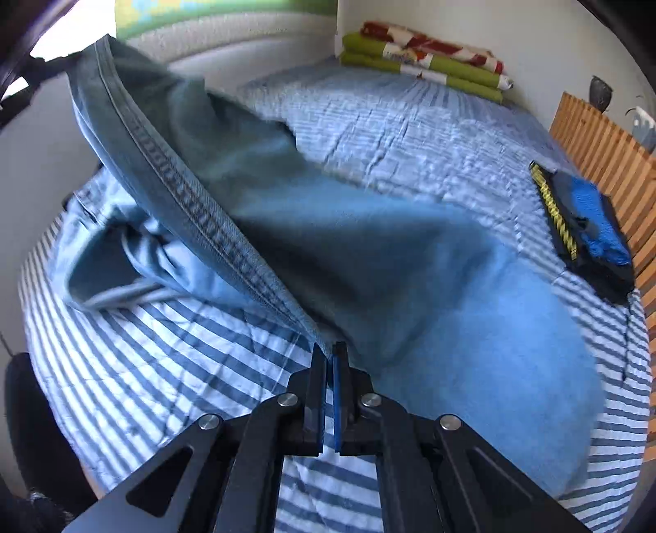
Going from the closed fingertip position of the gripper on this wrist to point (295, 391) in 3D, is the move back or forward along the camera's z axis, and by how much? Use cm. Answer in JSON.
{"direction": "back", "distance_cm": 4.2}

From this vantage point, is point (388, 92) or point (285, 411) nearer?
point (285, 411)

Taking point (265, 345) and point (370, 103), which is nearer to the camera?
point (265, 345)

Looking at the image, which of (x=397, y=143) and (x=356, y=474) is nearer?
(x=356, y=474)

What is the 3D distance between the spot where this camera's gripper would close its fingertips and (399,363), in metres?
0.07

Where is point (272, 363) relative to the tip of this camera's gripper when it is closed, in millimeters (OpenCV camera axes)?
(-43, 24, 56)

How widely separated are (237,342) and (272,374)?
0.131ft

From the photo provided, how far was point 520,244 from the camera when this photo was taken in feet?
0.81

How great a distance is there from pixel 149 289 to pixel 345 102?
0.59 metres

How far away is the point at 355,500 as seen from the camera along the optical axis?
0.13 m

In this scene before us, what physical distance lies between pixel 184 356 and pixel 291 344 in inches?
3.81

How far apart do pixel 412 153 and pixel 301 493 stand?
0.45 meters

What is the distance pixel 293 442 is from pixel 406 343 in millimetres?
129

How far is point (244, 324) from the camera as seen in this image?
8.03 inches

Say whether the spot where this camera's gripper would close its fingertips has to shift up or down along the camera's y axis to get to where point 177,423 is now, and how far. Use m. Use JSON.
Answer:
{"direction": "down", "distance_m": 0.078}

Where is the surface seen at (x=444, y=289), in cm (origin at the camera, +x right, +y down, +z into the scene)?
(9.4, 0.4, 19.0)

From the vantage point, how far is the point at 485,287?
19.3cm

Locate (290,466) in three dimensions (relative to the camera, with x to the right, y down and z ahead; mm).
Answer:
(-26, 129, 147)

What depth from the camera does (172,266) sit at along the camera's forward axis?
20.6cm

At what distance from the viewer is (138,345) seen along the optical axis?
19.6 cm

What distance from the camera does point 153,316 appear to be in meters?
0.21

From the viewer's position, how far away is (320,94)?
0.56 m

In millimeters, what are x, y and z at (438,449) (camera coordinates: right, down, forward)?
(32, 47, 57)

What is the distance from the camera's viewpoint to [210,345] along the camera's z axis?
0.20 m

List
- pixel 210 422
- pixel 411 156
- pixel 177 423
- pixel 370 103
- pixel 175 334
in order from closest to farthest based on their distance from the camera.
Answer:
1. pixel 210 422
2. pixel 177 423
3. pixel 175 334
4. pixel 411 156
5. pixel 370 103

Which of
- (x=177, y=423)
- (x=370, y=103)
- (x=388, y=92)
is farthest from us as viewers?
(x=388, y=92)

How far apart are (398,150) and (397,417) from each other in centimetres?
39.5
